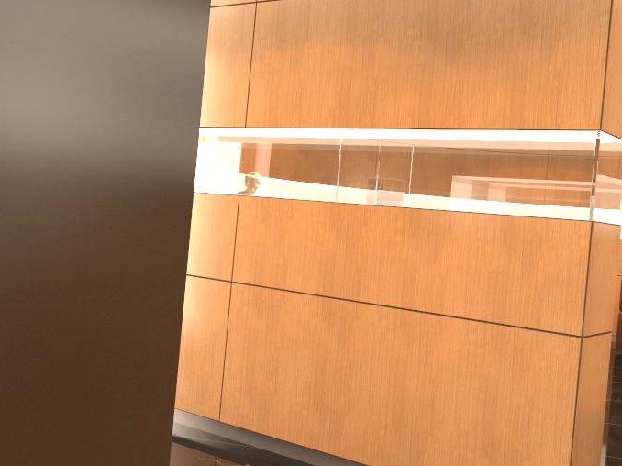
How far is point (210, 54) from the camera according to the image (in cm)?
506

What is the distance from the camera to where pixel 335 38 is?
4.46 m

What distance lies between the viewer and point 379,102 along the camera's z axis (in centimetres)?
426

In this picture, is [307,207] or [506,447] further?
[307,207]

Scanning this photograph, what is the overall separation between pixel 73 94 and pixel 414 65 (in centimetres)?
358

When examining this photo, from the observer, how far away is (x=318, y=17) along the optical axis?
4.54 meters

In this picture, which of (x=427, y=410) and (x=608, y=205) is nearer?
(x=608, y=205)

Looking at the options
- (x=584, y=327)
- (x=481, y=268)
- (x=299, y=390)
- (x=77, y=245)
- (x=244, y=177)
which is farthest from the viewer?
(x=244, y=177)

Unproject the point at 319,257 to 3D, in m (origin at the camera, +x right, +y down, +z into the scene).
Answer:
(0.05, 0.13, 4.47)

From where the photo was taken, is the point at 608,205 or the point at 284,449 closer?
the point at 608,205

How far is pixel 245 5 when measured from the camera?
489 centimetres

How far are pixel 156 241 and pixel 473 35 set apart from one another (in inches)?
135

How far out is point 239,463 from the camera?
4.43 metres

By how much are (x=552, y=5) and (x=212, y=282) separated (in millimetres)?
2531

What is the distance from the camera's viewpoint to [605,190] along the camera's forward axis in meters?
3.62

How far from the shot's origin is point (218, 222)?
4.96 m

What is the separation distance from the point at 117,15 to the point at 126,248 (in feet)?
0.68

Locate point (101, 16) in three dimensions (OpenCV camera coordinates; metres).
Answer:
(-0.18, -0.19, 0.72)

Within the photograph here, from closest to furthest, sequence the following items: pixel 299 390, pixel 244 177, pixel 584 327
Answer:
pixel 584 327
pixel 299 390
pixel 244 177

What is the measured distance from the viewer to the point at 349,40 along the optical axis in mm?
4400

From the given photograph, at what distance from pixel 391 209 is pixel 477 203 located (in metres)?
0.49

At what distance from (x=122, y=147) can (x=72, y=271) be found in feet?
0.39

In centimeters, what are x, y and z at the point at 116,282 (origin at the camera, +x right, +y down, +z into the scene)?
(-18, 5, 75)
